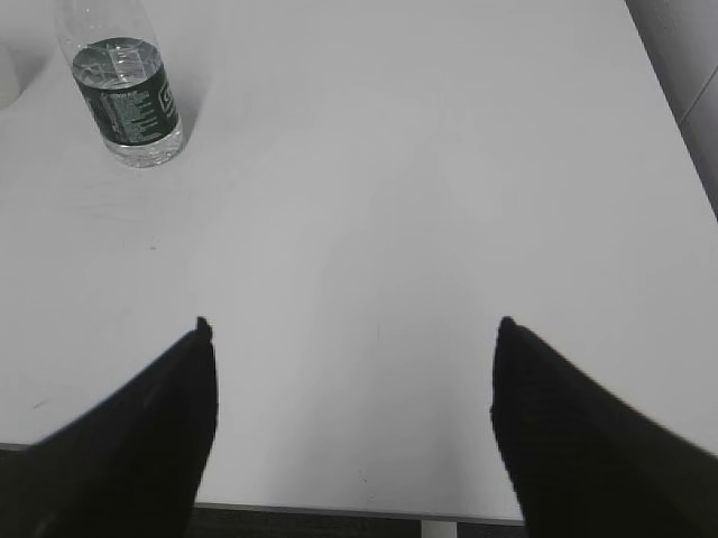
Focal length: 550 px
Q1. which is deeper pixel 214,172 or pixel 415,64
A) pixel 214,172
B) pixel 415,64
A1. B)

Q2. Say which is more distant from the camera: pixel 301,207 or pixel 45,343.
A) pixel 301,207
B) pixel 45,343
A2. A)

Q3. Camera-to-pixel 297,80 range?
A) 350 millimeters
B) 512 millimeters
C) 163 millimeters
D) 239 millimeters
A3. B)

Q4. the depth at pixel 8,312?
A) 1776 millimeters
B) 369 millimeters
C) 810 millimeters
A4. B)

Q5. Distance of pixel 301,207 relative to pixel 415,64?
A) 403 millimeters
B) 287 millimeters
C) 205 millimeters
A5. C)

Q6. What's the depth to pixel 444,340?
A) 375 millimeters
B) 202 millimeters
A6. A)

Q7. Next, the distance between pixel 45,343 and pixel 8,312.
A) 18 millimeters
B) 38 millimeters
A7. B)

